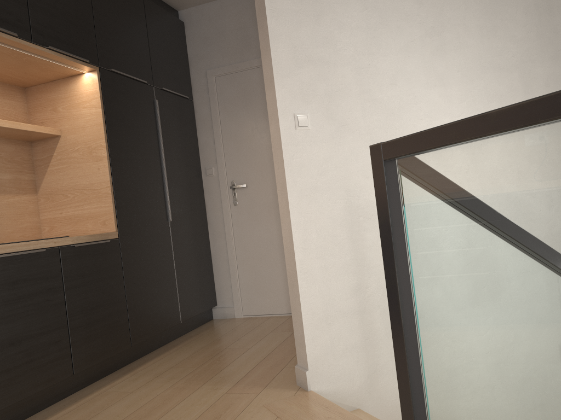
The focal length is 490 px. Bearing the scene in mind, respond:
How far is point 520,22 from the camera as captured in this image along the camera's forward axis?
120 inches

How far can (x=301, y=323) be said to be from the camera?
2288 millimetres

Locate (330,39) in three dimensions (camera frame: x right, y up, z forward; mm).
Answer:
(248, 854, 2431)

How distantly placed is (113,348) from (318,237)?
1483 mm

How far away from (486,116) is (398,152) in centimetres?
29

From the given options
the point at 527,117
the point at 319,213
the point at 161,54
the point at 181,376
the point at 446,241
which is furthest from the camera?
the point at 161,54

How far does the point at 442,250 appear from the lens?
1.18m

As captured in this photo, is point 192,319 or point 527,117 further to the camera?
point 192,319

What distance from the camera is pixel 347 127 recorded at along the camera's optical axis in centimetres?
244

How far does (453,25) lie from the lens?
2803mm

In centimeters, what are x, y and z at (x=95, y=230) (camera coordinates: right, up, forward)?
(-118, -13, 310)

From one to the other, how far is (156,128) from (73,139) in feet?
2.14

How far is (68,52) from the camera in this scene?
2810 millimetres

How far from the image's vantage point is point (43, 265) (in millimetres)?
2483

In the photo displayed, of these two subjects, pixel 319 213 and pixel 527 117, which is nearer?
pixel 527 117

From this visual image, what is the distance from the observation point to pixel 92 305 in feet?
9.13

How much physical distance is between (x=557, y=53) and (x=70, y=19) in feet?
10.1

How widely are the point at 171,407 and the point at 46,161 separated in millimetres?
1871

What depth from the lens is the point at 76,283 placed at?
2683 mm

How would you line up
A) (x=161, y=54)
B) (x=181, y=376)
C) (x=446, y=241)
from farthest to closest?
(x=161, y=54) → (x=181, y=376) → (x=446, y=241)

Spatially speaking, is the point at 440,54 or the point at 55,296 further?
the point at 440,54

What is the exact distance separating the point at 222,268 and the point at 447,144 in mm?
3261

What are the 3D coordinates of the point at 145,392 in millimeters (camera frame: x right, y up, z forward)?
(-698, -948, 2513)
